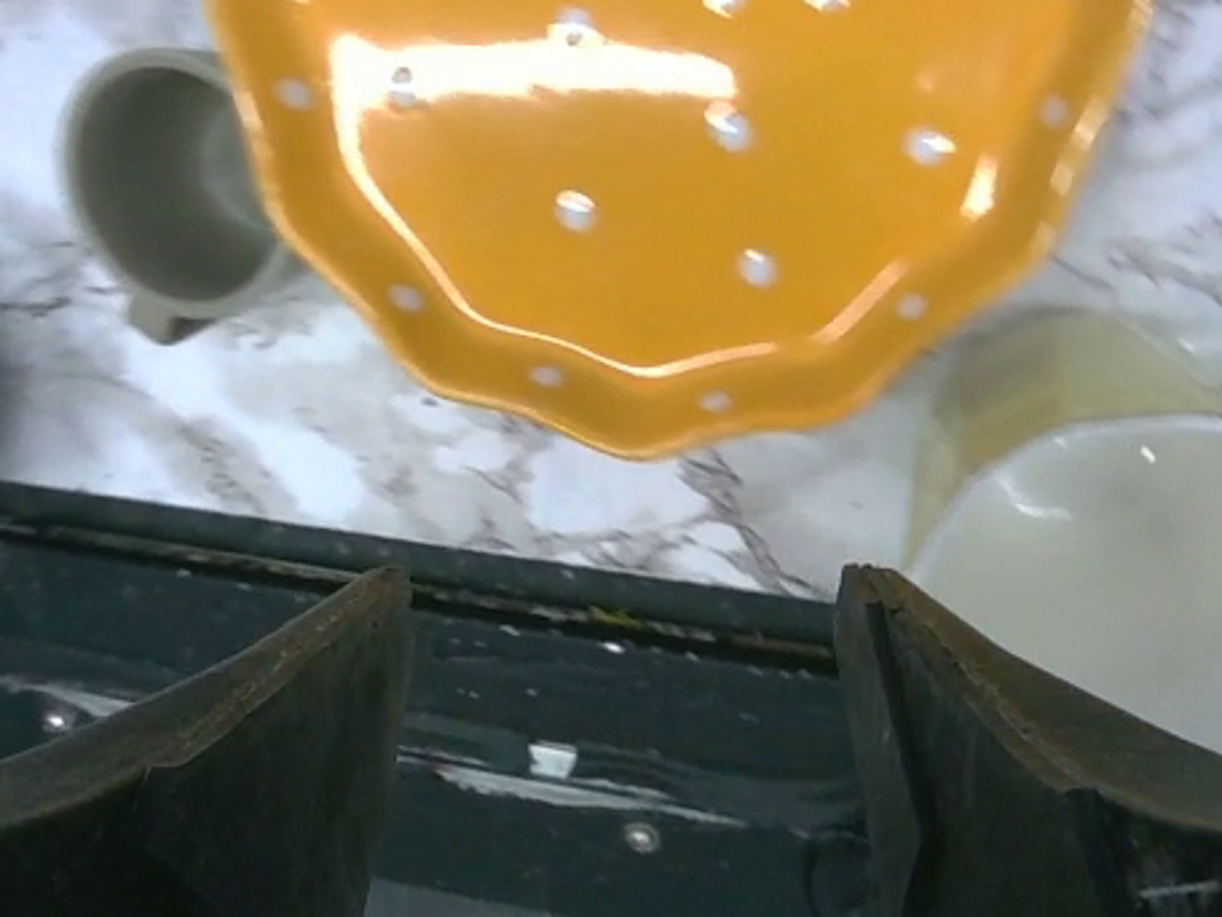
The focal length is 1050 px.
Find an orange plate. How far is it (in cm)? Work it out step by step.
Pixel: (665, 116)
Edges: (250, 132), (1094, 132)
Span in the image = 1094 - 250 = 844 px
Real span ≈ 18.3 cm
Depth = focal length * real span / span in the image = 1050 * 18.3 / 844 = 22.8 cm
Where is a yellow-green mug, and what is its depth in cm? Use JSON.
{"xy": [1124, 521], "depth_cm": 29.7}
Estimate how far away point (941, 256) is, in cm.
22.6
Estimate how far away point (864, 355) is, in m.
0.230
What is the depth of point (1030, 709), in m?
0.092
